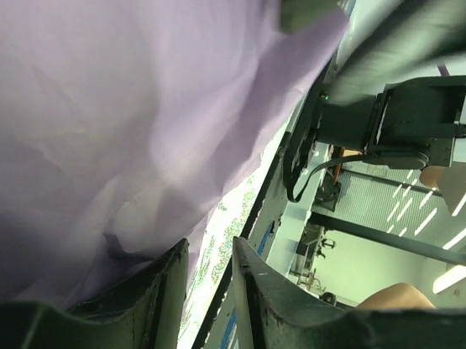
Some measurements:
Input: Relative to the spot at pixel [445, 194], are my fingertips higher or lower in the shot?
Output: The fingertips are lower in the shot.
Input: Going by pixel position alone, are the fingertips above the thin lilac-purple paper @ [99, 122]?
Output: No.
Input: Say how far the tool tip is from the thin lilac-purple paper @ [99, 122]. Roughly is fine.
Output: I'd put it at 0.08 meters.
